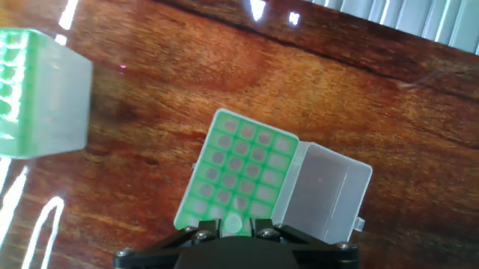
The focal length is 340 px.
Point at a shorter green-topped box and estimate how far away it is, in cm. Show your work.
Location: (46, 72)
Endpoints: (46, 36), (46, 155)
Span in the image = 155 − 36 = 119 px
True span ≈ 12.2 cm
Depth = focal length × true span ÷ span in the image = 340 × 12.2 ÷ 119 = 34.9 cm
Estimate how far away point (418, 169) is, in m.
0.46
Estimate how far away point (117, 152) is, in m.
0.46
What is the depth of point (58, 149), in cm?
38.5
